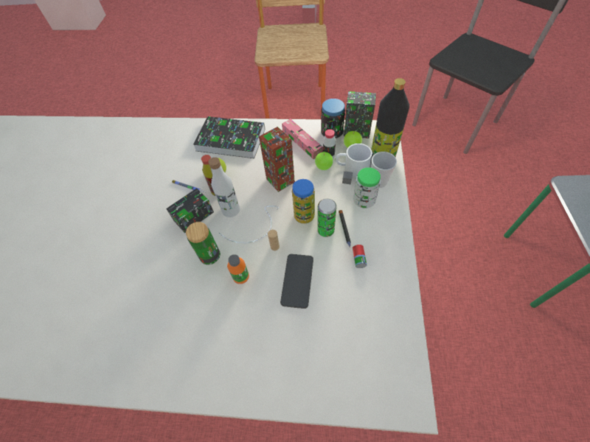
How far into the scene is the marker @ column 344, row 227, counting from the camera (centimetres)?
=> Estimated at 106.9 cm.
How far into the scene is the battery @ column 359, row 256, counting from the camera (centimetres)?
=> Estimated at 99.2 cm.
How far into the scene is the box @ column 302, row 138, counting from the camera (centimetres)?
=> Estimated at 125.5 cm.
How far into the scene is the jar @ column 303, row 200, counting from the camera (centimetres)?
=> Estimated at 99.2 cm.
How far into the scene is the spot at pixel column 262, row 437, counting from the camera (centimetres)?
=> Estimated at 140.8 cm.
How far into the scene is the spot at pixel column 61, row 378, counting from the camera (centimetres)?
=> Estimated at 88.1 cm.
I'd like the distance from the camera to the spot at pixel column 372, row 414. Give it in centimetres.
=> It's 80.5 cm away.
